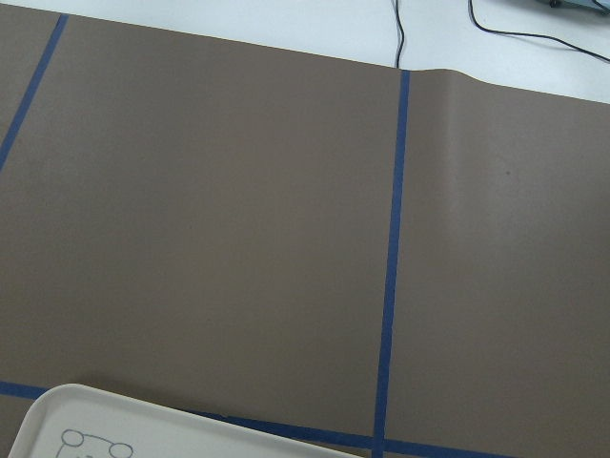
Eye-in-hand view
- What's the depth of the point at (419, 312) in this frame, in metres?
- 0.422 metres
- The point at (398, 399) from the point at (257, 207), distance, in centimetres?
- 22.3 centimetres
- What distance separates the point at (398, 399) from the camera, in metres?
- 0.393 metres
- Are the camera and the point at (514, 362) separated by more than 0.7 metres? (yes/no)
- No
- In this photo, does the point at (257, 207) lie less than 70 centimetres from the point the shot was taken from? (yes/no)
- Yes
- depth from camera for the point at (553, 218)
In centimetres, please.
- 46.6 centimetres
